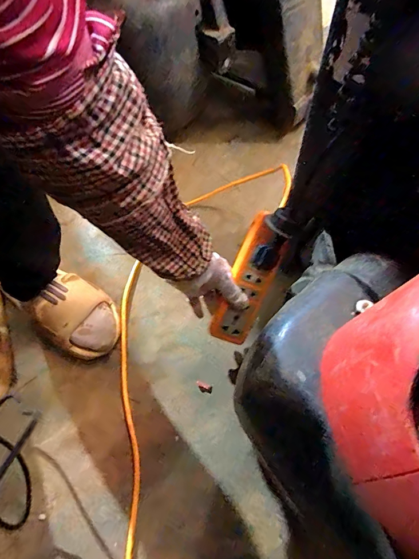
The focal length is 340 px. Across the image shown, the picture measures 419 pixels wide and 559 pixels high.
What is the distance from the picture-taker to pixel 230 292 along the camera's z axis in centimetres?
45.6

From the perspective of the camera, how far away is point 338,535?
0.405m

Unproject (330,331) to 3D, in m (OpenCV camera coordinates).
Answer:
(0.094, 0.041, 0.267)

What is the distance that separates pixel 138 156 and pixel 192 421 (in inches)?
14.69

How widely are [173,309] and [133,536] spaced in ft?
1.018

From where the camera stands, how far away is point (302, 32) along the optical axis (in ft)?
2.253

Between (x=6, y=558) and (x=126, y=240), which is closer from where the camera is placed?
(x=126, y=240)

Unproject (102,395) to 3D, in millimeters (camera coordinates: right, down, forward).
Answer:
(-161, 175, 517)

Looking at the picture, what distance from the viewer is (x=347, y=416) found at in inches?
7.44

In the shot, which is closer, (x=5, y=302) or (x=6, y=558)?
(x=6, y=558)

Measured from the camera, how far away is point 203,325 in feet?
1.846

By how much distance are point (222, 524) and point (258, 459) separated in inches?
3.42

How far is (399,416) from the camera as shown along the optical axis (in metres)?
0.155

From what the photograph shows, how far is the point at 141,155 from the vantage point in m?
0.266

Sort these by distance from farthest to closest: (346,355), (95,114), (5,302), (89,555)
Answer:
(5,302) > (89,555) > (95,114) > (346,355)

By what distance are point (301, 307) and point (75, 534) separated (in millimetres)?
402

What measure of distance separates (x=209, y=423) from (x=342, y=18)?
481 mm

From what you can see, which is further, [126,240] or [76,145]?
[126,240]

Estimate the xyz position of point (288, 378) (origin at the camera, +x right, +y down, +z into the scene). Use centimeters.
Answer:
(6.0, 7.5, 25.8)

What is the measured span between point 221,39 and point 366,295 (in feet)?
1.922

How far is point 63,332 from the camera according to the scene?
0.512 meters

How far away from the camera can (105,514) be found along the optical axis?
0.434 metres

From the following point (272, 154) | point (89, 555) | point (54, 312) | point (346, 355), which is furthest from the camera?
point (272, 154)
